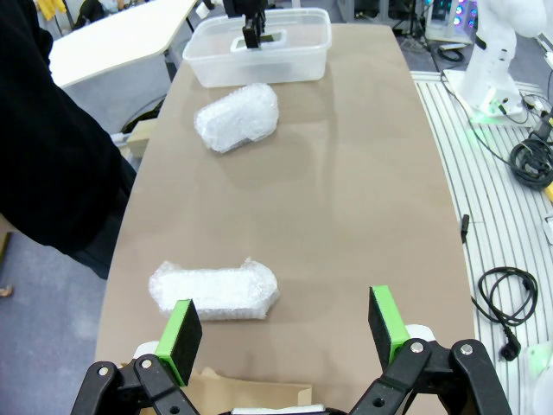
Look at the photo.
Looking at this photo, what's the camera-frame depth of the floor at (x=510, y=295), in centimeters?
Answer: about 50.6 cm
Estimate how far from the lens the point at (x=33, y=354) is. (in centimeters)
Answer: about 133.7 cm
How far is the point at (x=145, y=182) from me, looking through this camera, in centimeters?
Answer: about 58.4 cm
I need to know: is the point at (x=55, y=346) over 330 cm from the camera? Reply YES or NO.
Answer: NO
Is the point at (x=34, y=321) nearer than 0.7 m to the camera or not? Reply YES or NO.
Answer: NO
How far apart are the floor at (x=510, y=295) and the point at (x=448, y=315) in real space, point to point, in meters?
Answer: about 0.251 m
